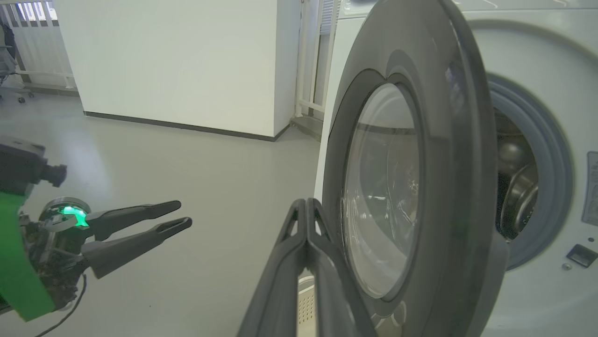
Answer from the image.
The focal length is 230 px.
Question: What's the camera depth reading for the surface at 222,309, in metres? Reply in plain English.
Answer: The depth at the surface at 222,309 is 0.58 metres.

Question: Which of these two is further from the camera: the surface at 238,75, the surface at 135,322? Reply in plain English.
Answer: Of the pair the surface at 238,75 and the surface at 135,322, the one farther out is the surface at 238,75.

Question: Give me the range from the camera to the surface at 276,163. I need it in metres. Reply in plain English.
Answer: The distance between the lens and the surface at 276,163 is 1.31 metres.

